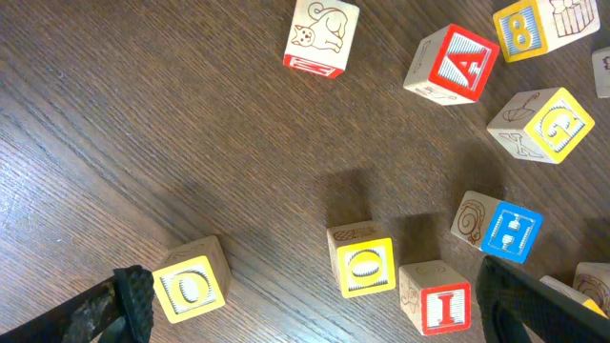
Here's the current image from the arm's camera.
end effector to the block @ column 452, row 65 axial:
10 cm
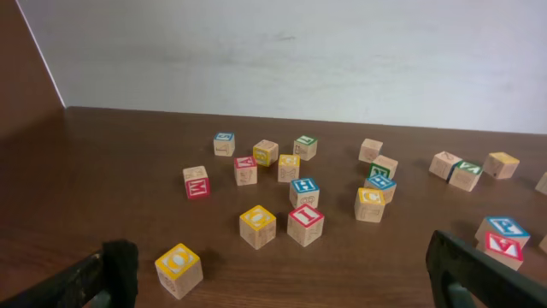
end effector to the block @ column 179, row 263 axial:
11 cm
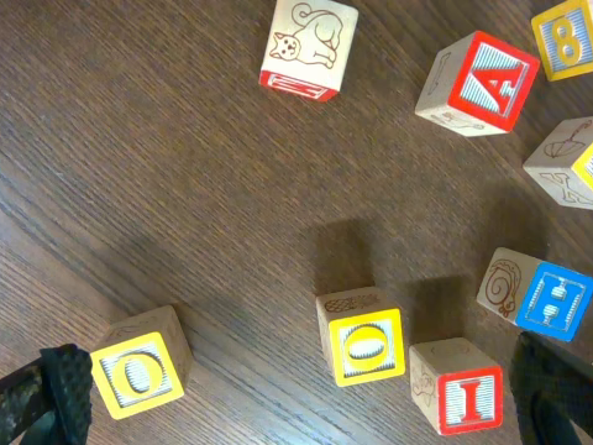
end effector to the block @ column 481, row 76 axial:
10 cm
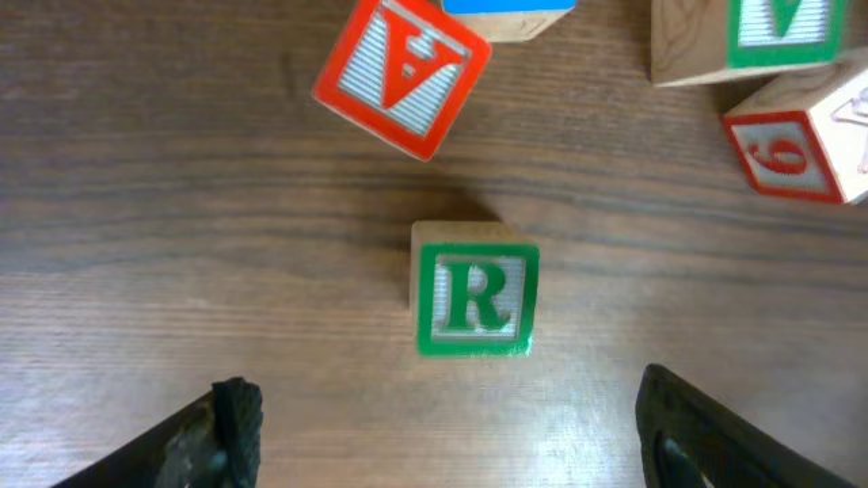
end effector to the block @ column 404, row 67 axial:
4 cm
